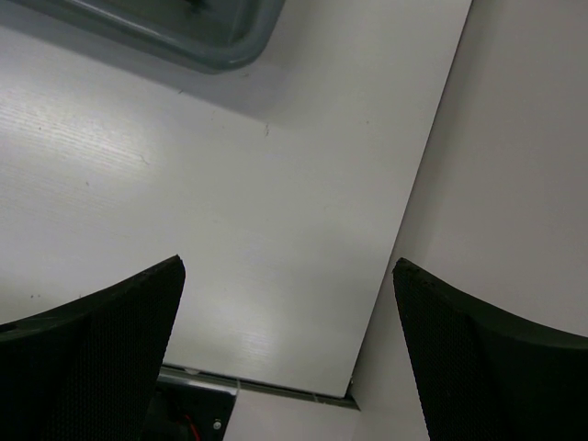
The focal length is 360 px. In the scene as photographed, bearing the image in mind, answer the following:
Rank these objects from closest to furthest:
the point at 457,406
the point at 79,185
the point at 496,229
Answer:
the point at 457,406, the point at 496,229, the point at 79,185

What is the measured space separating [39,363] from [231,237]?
417 millimetres

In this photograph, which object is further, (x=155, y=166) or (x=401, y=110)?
(x=401, y=110)

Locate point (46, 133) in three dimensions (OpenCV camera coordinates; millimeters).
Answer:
(-303, -100, 422)

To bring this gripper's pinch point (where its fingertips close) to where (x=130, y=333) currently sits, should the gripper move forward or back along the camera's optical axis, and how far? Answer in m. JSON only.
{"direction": "back", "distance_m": 0.045}

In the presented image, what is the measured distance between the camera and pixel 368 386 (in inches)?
21.20

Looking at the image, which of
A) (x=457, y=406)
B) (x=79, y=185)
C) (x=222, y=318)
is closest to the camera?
(x=457, y=406)

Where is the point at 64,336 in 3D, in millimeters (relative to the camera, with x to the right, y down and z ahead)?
(-50, 25, 75)

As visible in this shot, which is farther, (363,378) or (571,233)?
(363,378)

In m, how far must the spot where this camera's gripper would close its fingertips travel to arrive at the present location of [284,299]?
0.371

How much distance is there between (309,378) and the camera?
52.6cm

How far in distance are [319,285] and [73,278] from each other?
31.7cm

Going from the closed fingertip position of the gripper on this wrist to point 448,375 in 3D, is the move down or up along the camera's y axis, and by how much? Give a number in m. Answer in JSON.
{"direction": "down", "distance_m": 0.022}

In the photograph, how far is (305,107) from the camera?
1.624ft

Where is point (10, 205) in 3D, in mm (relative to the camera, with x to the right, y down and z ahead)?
(-343, -15, 419)

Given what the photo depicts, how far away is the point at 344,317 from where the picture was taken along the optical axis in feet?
1.745

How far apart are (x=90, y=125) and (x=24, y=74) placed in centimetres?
8.6

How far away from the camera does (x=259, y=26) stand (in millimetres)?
328

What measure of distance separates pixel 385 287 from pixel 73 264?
42.3 cm

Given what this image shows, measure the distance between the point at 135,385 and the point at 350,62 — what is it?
1.623ft

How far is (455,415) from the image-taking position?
8.9 centimetres

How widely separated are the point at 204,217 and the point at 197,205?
18 mm

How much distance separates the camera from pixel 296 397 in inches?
20.43

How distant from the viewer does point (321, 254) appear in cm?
51.6

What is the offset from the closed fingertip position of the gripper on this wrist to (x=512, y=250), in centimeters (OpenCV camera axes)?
(22.3, 1.5, 22.1)

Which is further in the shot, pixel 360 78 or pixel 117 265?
pixel 360 78

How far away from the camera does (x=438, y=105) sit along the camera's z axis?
1.792 feet
